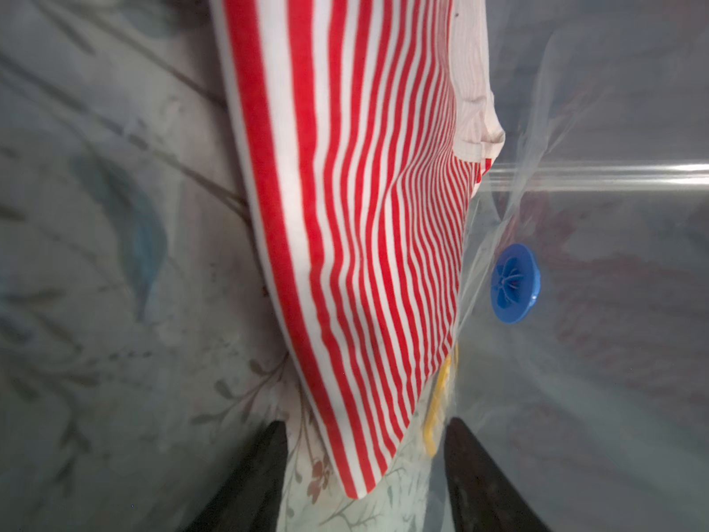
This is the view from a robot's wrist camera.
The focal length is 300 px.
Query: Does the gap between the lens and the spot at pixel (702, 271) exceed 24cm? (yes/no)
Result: yes
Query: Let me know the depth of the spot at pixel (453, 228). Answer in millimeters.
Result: The distance from the camera to the spot at pixel (453, 228) is 191mm.
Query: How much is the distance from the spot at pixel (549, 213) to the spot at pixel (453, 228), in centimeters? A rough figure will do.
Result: Measured point to point, the spot at pixel (549, 213) and the spot at pixel (453, 228) are 49cm apart.
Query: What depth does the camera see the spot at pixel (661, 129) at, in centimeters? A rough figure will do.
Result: The spot at pixel (661, 129) is at a depth of 45cm.
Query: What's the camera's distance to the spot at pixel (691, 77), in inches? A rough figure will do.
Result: The spot at pixel (691, 77) has a depth from the camera of 15in.
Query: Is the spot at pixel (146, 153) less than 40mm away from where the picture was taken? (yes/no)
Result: no
